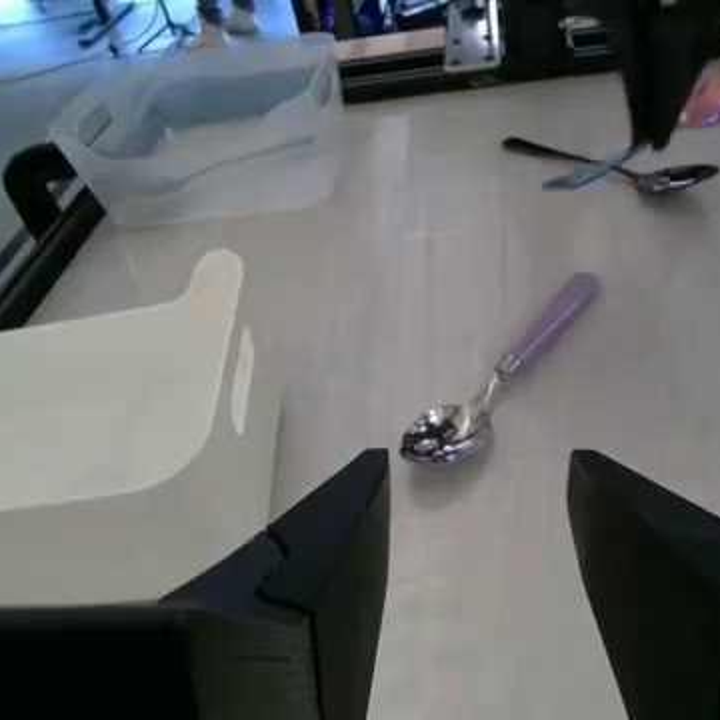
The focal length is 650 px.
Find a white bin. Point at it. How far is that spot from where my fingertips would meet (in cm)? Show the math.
Where the fingertips would meet: pixel (479, 480), depth ≈ 11.0 cm
White bin: pixel (167, 119), depth ≈ 57.9 cm
Forward = object depth − fingertip depth = 57.9 − 11.0 = 46.9 cm
Right of the fingertips ≈ -23.7 cm
Down from the fingertips ≈ -24.2 cm
Total distance = √(forward² + right² + down²) = √(46.9² + (-23.7)² + (-24.2)²) = 57.9 cm
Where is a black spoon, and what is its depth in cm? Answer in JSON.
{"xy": [665, 181], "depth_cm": 42.3}
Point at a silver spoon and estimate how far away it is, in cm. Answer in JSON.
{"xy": [451, 431], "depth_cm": 30.4}
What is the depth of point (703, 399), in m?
0.307
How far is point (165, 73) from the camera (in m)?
0.554
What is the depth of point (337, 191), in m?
0.501
